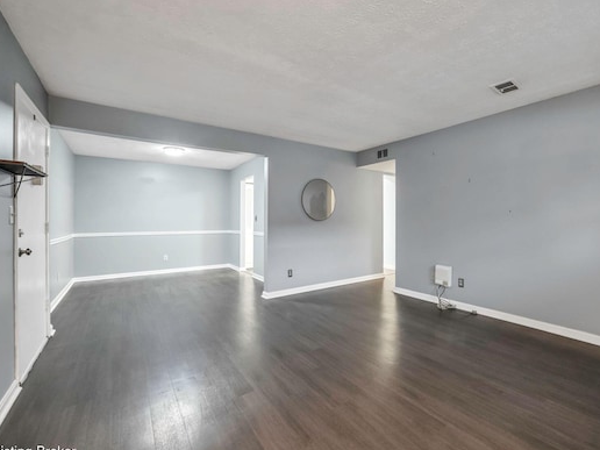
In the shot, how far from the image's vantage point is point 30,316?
97.2 inches

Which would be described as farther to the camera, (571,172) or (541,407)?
(571,172)

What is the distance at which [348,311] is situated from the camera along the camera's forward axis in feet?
12.0

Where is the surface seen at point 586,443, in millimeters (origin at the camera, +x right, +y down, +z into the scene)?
(1573, 1195, 1403)

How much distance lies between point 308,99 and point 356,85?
0.56m

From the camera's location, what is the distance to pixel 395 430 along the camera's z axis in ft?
5.13

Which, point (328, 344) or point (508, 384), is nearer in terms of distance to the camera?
point (508, 384)

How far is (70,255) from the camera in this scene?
5.31 m

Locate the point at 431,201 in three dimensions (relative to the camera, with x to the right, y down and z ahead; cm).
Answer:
(199, -35, 401)

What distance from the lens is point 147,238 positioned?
634 cm

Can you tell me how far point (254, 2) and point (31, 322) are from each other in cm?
301

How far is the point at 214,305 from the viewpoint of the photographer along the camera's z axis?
4.06 meters

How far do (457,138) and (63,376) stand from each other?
485cm

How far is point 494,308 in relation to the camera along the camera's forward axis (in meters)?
3.27

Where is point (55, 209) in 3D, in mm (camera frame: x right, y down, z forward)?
(-3319, -206, 4065)

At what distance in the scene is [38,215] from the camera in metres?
2.73

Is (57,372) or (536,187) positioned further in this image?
(536,187)

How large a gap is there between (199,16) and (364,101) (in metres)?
1.81

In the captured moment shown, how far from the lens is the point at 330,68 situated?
2360 mm

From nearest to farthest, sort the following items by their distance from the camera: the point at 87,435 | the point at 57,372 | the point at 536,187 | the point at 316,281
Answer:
the point at 87,435 < the point at 57,372 < the point at 536,187 < the point at 316,281

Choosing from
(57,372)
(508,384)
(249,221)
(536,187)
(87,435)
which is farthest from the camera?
(249,221)

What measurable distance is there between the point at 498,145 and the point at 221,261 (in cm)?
620

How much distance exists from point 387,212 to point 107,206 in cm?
629
